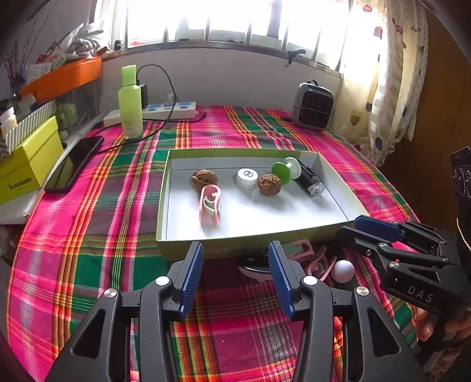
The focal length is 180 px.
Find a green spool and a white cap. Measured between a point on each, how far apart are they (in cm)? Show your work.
Green spool: at (285, 169), depth ≈ 23.8 cm
White cap: at (247, 177), depth ≈ 22.9 cm
Gap in the image plane ≈ 5.4 cm
Depth gap = 23.8 − 22.9 = 0.9 cm
Distance = √(gap in the image plane² + depth gap²) = √(5.4² + 0.9²) = 5.5 cm
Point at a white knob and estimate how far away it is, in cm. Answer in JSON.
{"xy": [342, 270], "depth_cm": 14.8}
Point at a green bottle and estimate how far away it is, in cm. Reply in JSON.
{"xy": [130, 103], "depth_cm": 26.8}
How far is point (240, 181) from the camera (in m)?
0.23
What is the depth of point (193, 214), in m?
0.20
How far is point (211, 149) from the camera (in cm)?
24.1
